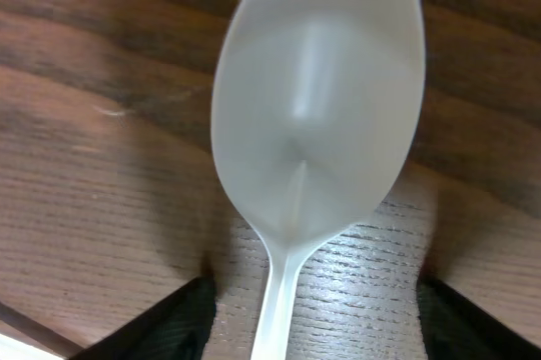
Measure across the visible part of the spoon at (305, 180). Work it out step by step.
Actual size ≈ 3.6 cm
Edge pixels: (220, 180), (394, 180)
Size in the image = 394 - 220 = 174 px
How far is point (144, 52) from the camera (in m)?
0.07
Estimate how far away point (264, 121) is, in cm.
6.4
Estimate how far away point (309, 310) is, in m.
0.10
